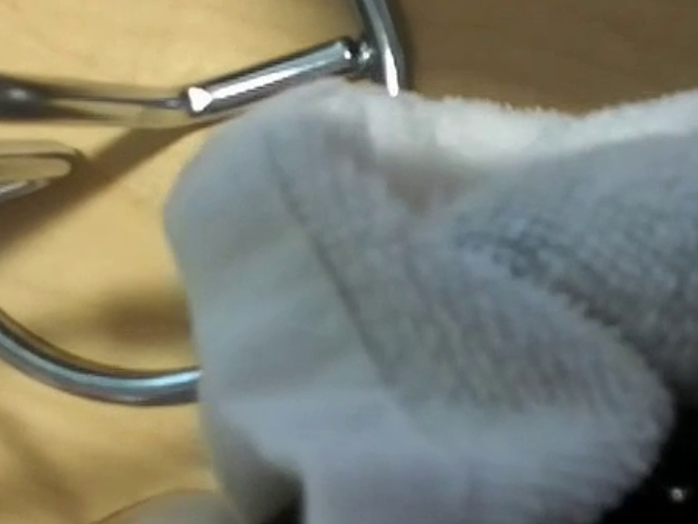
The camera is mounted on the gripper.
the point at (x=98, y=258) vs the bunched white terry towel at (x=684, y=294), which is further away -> point at (x=98, y=258)
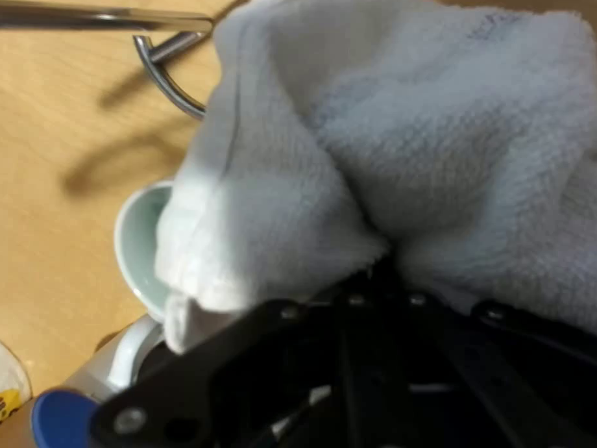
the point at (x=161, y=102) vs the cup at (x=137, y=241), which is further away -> point at (x=161, y=102)
